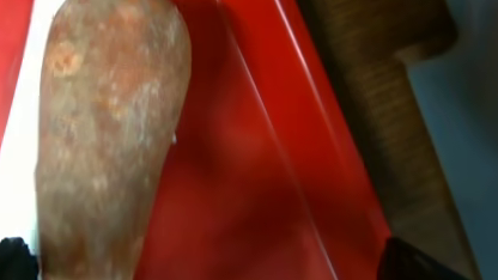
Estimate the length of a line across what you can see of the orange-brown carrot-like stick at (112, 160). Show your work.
Actual size ~ 2.8 cm
Opposite edges: (37, 155), (163, 165)
Size in pixels = sqrt((163 - 37)**2 + (165 - 155)**2) = 126 px
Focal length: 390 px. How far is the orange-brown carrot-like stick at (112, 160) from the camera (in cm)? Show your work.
Depth = focal length * actual size / size in pixels = 390 * 2.8 / 126 = 8.7 cm
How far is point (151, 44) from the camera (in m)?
0.084
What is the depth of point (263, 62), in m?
0.107
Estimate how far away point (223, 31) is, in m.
0.111
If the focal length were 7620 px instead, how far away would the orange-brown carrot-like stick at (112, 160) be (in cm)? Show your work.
Depth = focal length * actual size / size in pixels = 7620 * 2.8 / 126 = 169.3 cm
